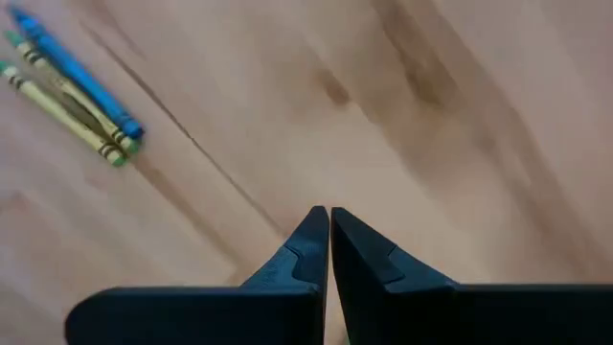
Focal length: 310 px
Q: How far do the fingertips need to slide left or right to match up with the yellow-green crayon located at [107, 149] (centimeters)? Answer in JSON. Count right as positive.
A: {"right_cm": -13.6}
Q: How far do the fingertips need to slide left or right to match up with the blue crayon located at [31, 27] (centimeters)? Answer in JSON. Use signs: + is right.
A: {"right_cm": -16.3}
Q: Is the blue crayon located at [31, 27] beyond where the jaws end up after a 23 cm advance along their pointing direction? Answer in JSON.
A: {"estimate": false}
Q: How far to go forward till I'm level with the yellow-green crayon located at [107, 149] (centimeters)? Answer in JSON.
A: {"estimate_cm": 9.4}
